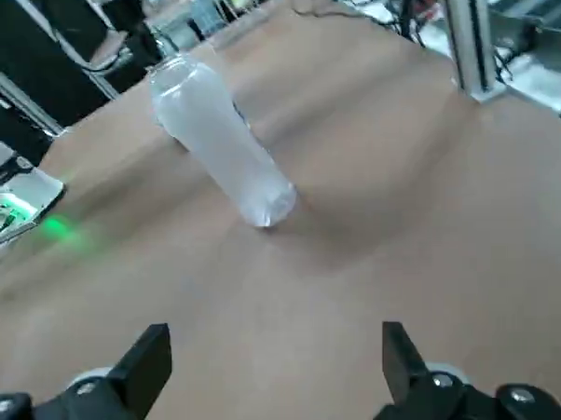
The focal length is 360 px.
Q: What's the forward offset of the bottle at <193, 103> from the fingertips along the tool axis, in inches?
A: 9.7 in
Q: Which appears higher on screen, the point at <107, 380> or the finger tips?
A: the finger tips
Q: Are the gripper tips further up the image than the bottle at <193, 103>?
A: no
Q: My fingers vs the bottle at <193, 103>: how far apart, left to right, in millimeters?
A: left 106 mm
